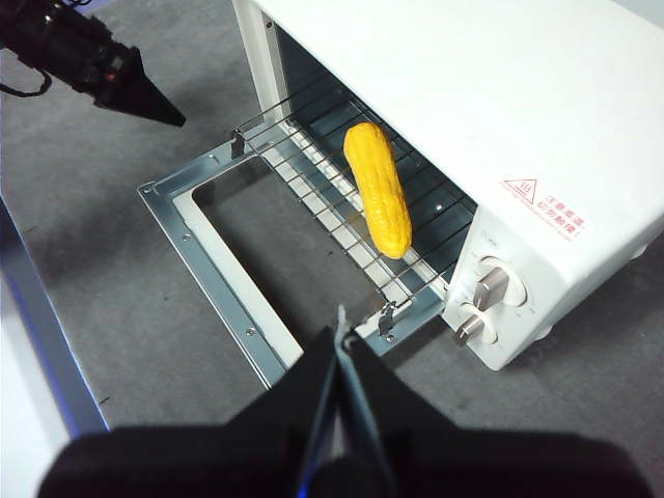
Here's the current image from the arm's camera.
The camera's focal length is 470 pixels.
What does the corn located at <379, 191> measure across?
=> approximately 3.5 centimetres
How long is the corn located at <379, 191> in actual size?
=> approximately 12.7 centimetres
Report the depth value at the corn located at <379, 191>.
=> approximately 38.7 centimetres
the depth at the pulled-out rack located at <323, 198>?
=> approximately 51.1 centimetres
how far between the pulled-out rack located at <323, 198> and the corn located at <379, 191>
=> approximately 13.4 centimetres
